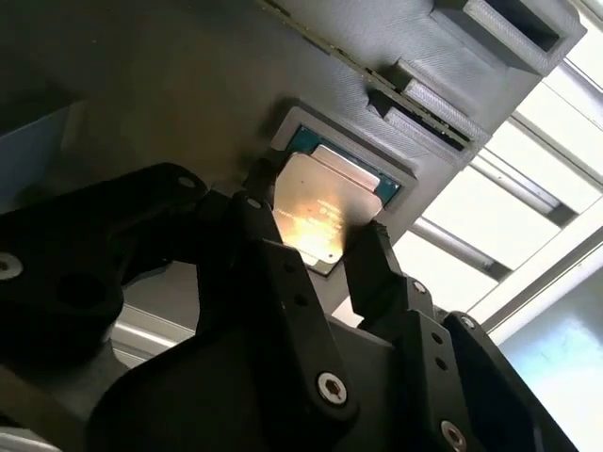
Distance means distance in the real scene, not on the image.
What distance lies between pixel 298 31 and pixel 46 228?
0.10 meters

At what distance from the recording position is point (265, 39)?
12.9 cm

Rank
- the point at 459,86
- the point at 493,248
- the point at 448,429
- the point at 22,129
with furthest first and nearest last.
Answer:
the point at 493,248
the point at 459,86
the point at 22,129
the point at 448,429

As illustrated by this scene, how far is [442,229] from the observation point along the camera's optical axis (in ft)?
0.59

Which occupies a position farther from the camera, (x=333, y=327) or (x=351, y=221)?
(x=351, y=221)

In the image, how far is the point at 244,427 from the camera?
0.198ft

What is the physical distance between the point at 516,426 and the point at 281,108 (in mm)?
121

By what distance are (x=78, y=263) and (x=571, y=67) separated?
0.577 ft

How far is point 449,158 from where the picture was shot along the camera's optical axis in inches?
5.08

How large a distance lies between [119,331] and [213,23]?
172mm

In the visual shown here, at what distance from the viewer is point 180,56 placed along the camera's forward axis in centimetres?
13.1

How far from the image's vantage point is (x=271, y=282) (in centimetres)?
8.0

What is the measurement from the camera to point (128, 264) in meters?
0.09

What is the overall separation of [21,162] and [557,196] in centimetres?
21.7

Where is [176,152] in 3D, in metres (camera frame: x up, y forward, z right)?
(0.029, 0.149, -0.050)

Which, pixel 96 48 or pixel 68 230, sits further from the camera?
pixel 96 48

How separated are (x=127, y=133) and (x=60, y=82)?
28 mm

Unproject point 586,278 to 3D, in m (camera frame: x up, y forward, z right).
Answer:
(-0.031, 0.214, 0.166)

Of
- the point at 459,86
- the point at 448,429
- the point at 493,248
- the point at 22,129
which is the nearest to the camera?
the point at 448,429

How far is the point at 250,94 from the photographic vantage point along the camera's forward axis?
138mm

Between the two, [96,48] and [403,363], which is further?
[96,48]

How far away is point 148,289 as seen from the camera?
188 mm

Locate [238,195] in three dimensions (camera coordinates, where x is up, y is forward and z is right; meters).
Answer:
(0.009, 0.114, -0.019)
